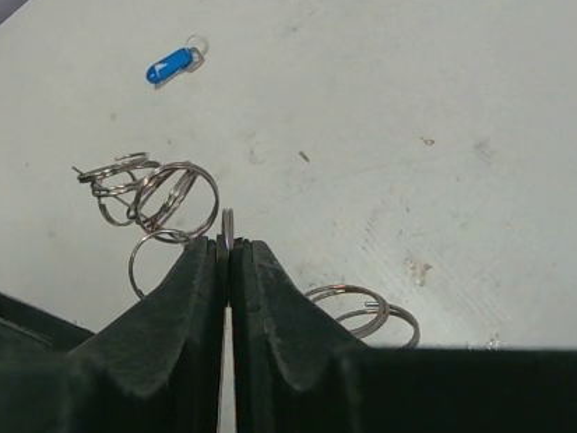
The real-world distance between point (50, 252) and the blue key at (169, 67) is approximately 19 cm.
Point (464, 218) lies at roughly 42 cm from the camera.
The estimated depth of the blue key at (169, 67) from the camera is 54 cm.
Relative to the camera, point (147, 171) sits at a depth of 51 cm.
Along the camera's viewing axis, point (369, 282) is 42 cm out.
The depth at point (69, 268) is 50 cm.
